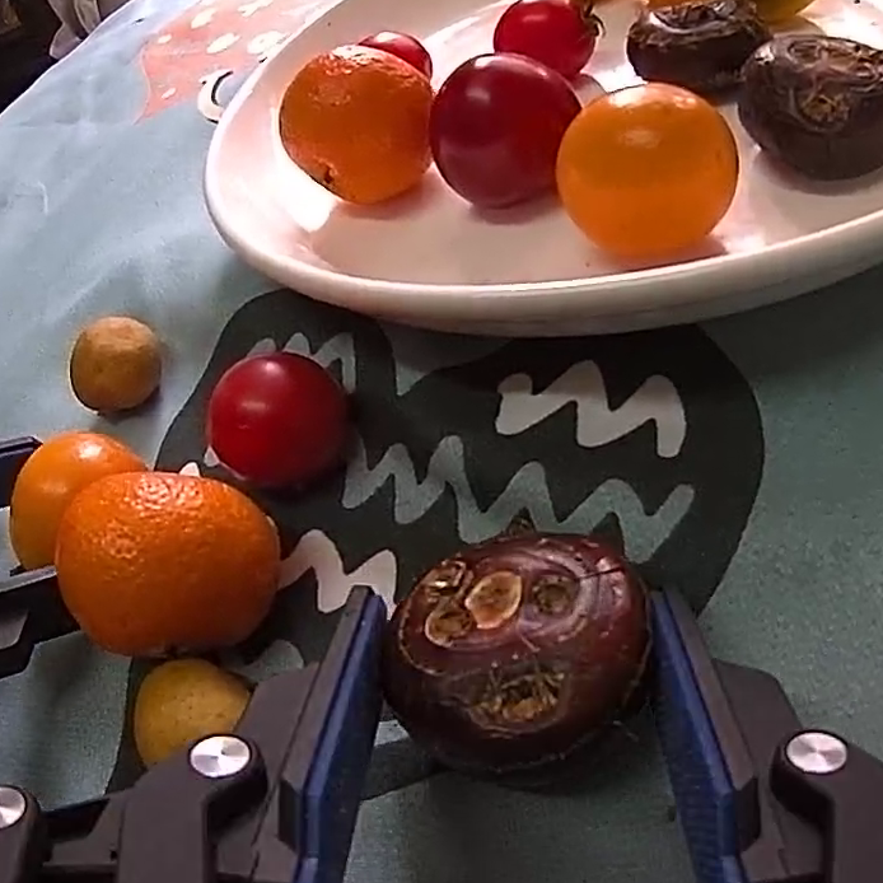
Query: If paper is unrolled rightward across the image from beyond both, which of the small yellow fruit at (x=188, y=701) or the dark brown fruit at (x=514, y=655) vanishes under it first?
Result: the small yellow fruit
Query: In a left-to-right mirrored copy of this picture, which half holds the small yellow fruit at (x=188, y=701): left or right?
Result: right
